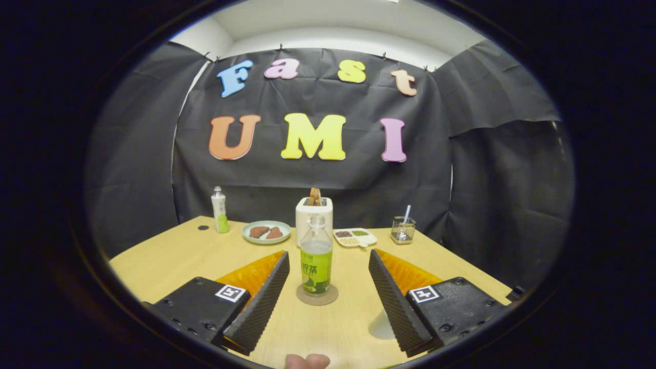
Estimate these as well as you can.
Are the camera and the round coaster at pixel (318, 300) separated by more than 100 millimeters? Yes
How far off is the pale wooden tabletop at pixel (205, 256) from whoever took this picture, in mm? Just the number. 343
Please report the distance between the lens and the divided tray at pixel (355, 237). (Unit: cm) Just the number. 60.2
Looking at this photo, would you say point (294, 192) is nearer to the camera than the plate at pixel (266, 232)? No
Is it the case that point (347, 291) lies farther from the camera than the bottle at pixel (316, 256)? Yes
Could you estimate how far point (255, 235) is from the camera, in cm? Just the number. 55.6
